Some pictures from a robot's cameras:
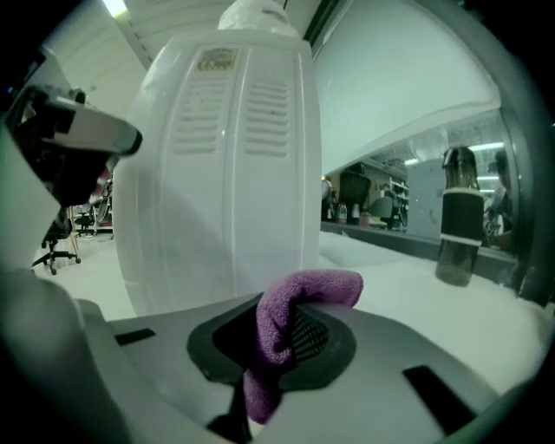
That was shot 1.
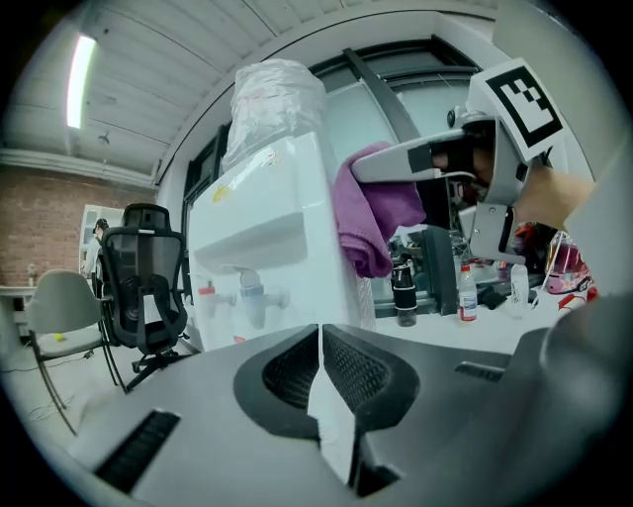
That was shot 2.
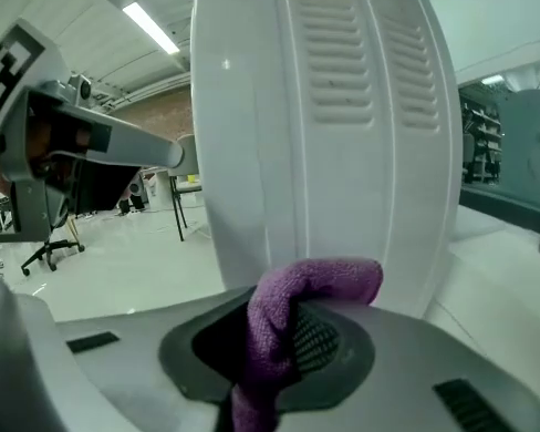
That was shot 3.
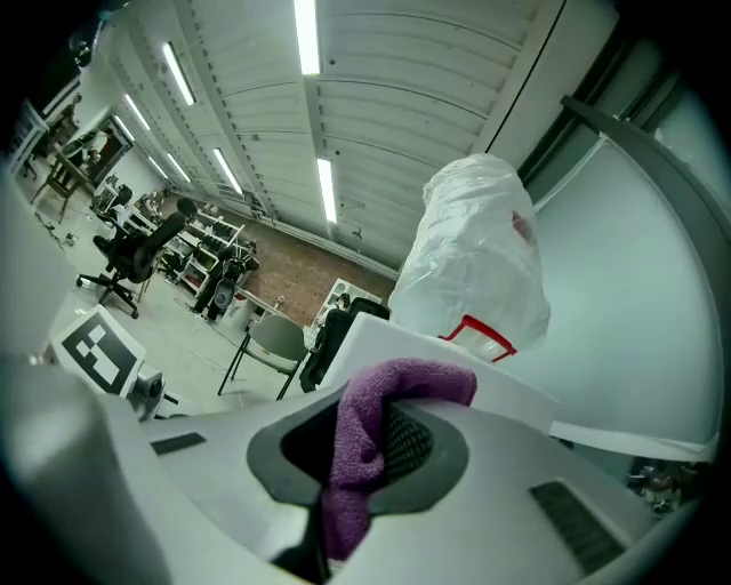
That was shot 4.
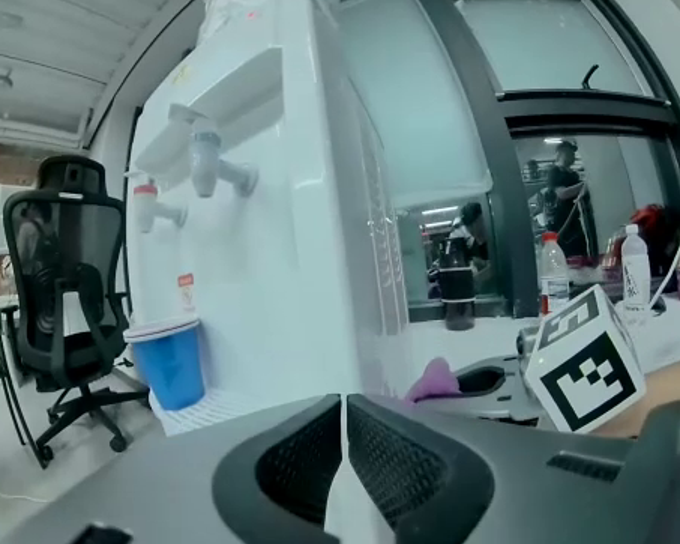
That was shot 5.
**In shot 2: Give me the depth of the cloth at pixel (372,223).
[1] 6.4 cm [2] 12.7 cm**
2

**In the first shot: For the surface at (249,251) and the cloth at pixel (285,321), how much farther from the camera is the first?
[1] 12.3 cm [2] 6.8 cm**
2

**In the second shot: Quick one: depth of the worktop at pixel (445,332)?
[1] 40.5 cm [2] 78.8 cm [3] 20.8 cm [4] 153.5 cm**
1

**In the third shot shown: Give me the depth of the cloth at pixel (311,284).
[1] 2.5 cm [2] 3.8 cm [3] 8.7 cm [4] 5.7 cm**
3

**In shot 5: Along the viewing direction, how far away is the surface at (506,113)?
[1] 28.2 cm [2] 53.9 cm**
2

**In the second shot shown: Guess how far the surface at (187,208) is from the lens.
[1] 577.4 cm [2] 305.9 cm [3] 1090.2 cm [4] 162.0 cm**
4

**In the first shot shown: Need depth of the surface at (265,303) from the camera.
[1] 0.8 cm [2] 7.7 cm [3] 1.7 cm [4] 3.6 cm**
2

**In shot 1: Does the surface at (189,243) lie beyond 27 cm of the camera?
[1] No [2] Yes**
1

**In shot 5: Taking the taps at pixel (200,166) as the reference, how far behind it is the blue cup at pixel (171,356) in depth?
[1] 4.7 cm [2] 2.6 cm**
2

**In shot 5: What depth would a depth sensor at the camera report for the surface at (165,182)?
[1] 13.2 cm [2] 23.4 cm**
2

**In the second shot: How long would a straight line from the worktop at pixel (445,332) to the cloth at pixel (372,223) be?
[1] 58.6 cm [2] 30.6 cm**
1

